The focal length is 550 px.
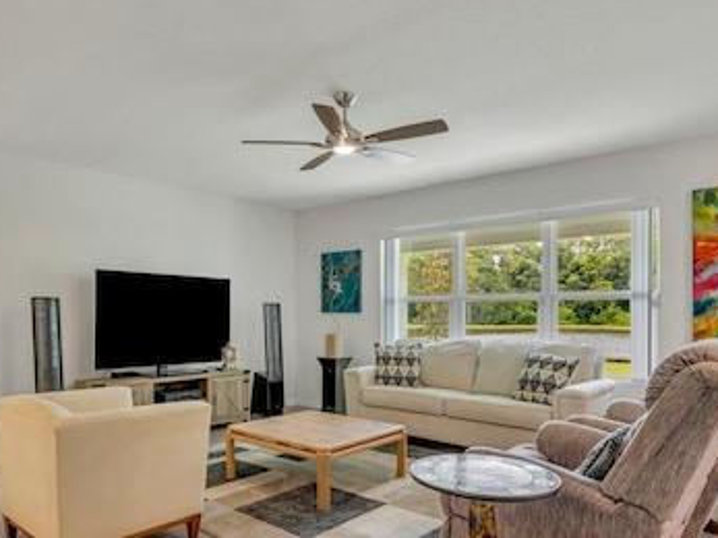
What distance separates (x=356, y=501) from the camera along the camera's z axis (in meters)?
3.45

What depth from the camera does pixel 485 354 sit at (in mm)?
5269

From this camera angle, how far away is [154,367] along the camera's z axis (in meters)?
5.28

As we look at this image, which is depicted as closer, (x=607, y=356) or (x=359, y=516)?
(x=359, y=516)

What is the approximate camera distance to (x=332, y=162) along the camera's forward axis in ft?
16.7

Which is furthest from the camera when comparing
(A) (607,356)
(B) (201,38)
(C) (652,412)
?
(A) (607,356)

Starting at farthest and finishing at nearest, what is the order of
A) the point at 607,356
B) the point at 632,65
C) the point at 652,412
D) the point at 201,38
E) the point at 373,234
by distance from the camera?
the point at 373,234 > the point at 607,356 > the point at 632,65 > the point at 201,38 > the point at 652,412

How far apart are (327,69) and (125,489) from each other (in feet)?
8.11

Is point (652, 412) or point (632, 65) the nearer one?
point (652, 412)

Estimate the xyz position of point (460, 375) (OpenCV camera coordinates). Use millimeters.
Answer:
(910, 1022, 5258)

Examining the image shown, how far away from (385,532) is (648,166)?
12.4 ft

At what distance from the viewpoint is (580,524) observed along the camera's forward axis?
6.79 feet

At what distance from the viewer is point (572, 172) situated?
5.40m

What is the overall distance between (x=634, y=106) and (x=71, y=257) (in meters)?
4.65

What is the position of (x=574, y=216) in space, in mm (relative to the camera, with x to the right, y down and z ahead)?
(1908, -449, 5409)

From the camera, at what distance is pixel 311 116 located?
12.7ft

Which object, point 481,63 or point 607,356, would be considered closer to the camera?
point 481,63

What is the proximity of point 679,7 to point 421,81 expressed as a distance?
4.07ft

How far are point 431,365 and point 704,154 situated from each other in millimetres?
2752

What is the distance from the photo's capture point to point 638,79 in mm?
3609

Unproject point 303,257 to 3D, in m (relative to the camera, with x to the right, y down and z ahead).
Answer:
(-0.79, -0.13, 7.29)

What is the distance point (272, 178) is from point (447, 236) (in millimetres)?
2039

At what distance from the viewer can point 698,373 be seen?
1909 mm
